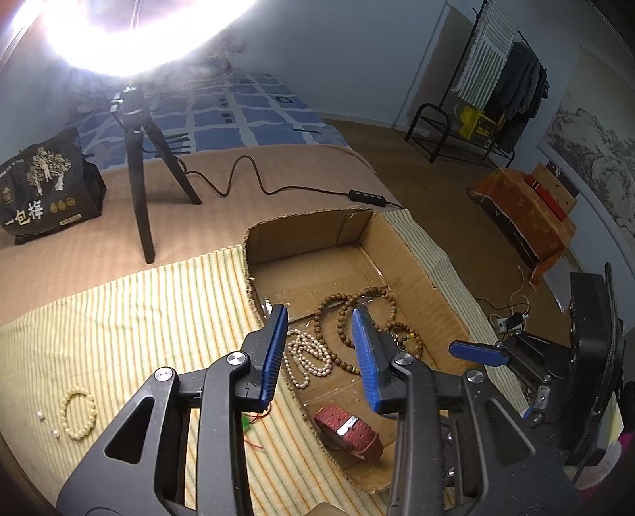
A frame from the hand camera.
### Tell me which of the surface at (363,123) and the black tripod is more distant from the lens.
surface at (363,123)

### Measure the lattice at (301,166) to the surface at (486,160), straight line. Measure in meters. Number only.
Not visible.

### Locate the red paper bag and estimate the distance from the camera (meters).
Not in view.

